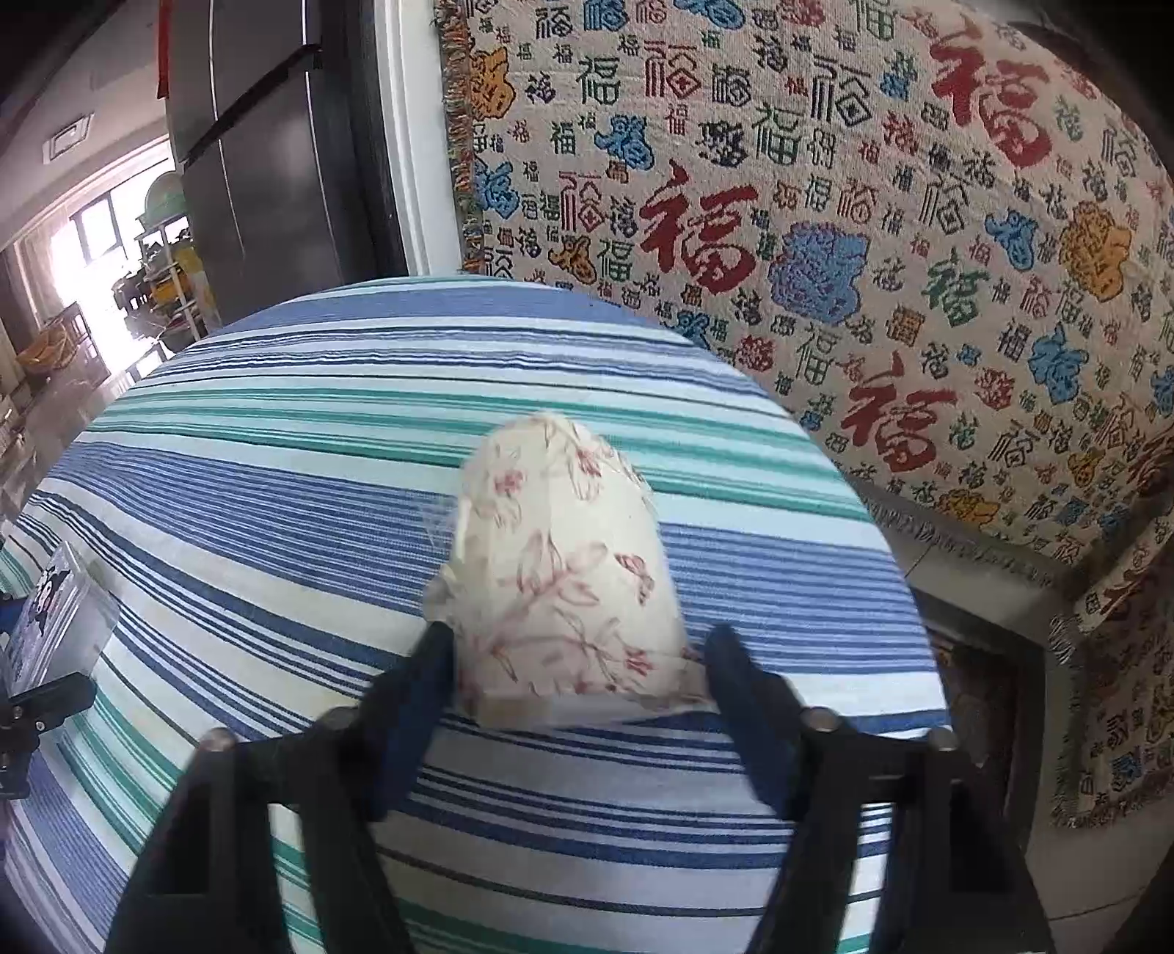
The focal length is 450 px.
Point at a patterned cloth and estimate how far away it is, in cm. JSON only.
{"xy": [844, 221], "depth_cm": 27.1}
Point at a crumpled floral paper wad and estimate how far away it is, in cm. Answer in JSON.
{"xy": [566, 580], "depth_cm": 10.3}
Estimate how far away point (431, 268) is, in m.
0.494
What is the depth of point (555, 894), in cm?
8.2
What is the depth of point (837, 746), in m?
0.062
